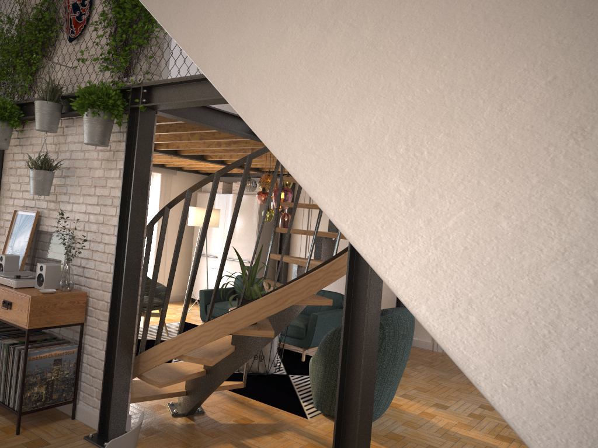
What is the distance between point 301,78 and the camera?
55 centimetres

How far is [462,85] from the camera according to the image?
45cm

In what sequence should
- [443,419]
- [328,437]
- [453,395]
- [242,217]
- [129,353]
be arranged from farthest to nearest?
[242,217] > [453,395] > [443,419] > [328,437] > [129,353]

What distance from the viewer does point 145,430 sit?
382 centimetres

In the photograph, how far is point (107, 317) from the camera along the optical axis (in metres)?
3.82

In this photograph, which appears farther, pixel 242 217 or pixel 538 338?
pixel 242 217

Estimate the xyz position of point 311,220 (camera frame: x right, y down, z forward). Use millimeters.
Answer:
(208, 301, 8562)

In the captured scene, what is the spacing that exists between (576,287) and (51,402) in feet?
13.8

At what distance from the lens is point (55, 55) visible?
457 cm

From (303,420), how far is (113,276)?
77.0 inches

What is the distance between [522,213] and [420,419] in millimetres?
4601

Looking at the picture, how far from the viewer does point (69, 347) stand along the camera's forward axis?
12.7ft

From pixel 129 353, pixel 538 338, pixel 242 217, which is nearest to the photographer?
pixel 538 338

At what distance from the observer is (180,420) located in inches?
160

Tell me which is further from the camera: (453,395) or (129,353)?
(453,395)

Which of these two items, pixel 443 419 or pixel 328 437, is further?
pixel 443 419

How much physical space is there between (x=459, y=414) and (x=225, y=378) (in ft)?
7.39

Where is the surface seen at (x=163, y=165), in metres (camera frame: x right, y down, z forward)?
(-2.33, -0.63, 8.88)

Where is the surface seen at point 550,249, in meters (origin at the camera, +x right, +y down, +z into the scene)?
(0.19, 0.04, 0.40)

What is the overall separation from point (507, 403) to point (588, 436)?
6 cm

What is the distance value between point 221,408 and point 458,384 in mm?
2721

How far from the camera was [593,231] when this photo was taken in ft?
1.25

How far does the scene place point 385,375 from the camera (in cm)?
419
